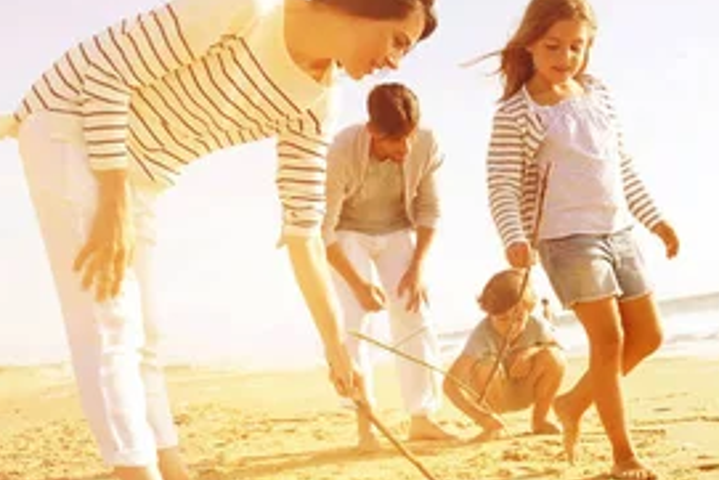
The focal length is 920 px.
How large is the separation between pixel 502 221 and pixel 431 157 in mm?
1315

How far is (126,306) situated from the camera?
8.39 ft

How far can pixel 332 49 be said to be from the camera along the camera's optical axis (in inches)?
102

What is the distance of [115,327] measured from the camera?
2.51 metres

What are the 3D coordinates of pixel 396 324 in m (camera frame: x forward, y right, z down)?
(5.03, 0.21, 0.47)

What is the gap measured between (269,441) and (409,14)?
360cm

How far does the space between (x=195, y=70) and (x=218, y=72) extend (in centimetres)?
7

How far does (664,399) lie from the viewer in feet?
20.2

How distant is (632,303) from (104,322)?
2.25m

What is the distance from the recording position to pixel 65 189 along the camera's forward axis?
8.19 feet

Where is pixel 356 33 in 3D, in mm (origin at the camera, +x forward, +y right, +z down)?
(2535, -3, -556)

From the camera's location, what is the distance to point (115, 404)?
7.92 feet

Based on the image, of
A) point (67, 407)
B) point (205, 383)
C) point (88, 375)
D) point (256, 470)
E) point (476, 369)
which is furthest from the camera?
point (205, 383)

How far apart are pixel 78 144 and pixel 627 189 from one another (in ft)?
8.36

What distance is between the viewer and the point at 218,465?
4.65 metres

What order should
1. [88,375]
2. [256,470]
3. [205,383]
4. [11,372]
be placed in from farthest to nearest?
[11,372], [205,383], [256,470], [88,375]

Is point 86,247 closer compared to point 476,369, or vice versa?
point 86,247

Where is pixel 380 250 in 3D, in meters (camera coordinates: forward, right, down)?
(5.03, 0.12, 0.06)

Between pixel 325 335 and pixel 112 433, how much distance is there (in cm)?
87

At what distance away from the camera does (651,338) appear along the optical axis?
3834 mm

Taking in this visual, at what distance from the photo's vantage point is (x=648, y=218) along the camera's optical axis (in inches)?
164

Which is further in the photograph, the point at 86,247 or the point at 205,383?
the point at 205,383

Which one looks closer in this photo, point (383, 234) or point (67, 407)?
point (383, 234)
